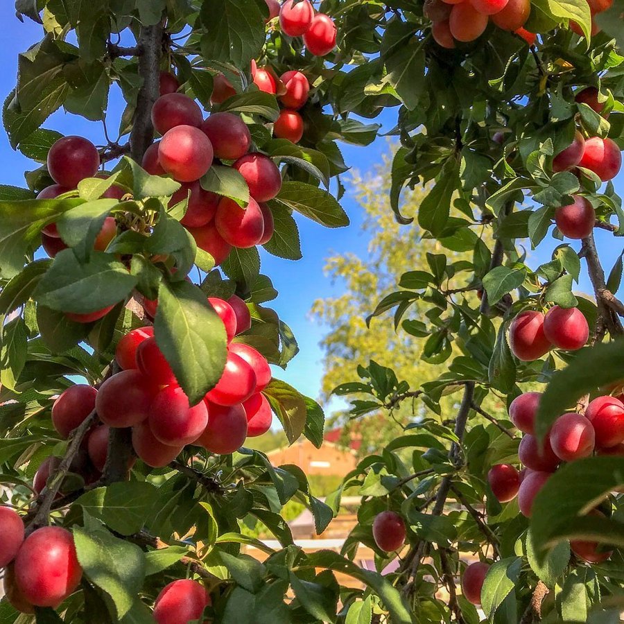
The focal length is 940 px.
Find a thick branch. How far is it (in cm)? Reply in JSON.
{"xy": [147, 89], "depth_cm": 50.2}
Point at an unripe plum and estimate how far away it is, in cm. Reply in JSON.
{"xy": [48, 566], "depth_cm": 39.7}
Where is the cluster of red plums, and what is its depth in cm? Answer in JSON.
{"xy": [547, 332], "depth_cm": 58.1}
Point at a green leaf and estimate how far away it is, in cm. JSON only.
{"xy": [190, 337], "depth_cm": 38.8}
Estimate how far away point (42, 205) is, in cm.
40.4
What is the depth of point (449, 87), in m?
0.66
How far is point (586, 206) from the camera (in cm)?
59.4
